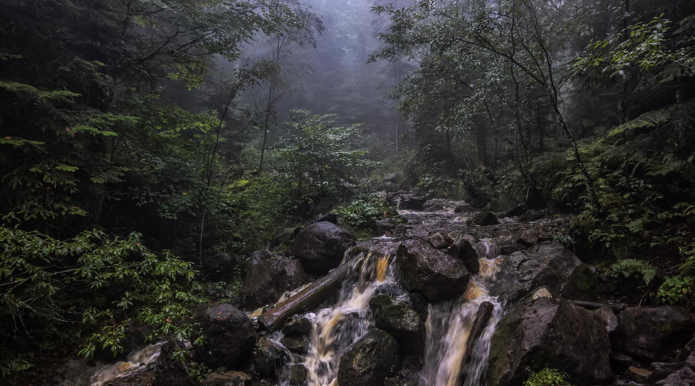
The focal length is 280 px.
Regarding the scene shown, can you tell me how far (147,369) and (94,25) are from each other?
7.53 metres

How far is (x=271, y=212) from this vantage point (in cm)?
1121

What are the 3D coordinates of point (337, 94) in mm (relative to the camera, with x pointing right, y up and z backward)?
(-1582, 15080, -42469)

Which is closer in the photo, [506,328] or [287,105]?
[506,328]

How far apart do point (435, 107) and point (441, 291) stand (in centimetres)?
1328

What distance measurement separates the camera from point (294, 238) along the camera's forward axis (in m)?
9.20

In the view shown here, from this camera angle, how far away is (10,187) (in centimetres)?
465

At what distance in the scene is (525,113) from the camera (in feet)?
43.9

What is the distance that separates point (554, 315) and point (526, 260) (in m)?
2.37

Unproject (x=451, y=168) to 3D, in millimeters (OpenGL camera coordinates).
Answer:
(6797, 1623, -18188)

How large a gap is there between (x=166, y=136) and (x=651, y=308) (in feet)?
34.8

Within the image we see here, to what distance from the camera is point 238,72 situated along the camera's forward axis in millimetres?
9336

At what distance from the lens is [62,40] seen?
5980 millimetres

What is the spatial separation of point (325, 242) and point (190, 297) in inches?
164

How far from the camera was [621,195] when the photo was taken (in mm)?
5883

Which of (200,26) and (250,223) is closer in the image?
(200,26)

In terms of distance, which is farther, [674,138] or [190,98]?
[190,98]

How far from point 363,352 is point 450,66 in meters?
11.6

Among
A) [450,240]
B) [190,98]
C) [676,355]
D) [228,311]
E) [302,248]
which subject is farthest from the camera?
[190,98]

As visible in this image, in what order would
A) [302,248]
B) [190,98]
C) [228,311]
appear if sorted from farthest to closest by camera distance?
[190,98] > [302,248] > [228,311]

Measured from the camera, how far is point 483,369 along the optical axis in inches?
161

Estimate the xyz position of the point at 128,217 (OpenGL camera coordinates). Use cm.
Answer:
(-578, -65, -734)

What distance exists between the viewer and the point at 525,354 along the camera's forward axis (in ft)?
11.4
